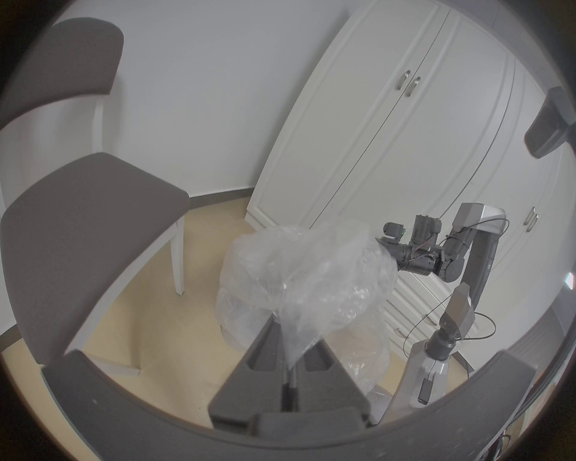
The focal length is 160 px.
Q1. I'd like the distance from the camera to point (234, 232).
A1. 0.893 m.

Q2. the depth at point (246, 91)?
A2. 0.569 m.

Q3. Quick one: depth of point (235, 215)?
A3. 1.009 m.

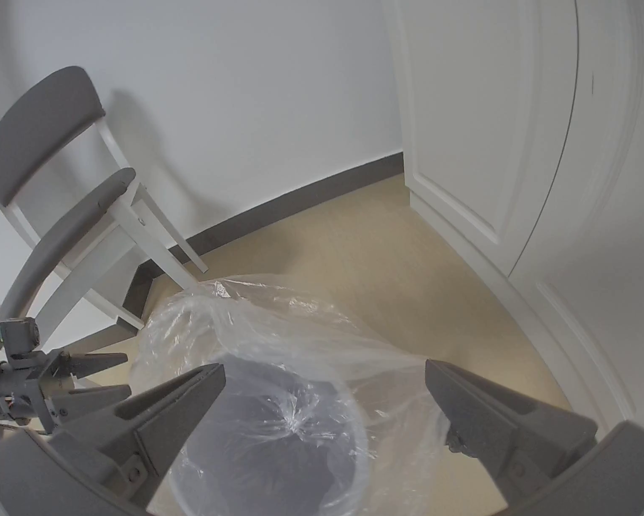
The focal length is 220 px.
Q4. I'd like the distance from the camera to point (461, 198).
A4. 0.398 m.

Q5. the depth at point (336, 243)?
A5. 0.655 m.

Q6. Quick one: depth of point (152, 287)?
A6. 0.771 m.

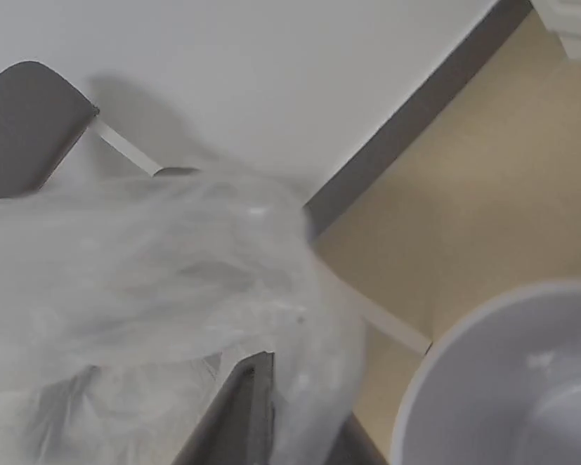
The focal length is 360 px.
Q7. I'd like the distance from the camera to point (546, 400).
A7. 0.355 m.

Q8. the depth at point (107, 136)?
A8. 0.612 m.

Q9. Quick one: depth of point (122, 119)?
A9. 0.704 m.

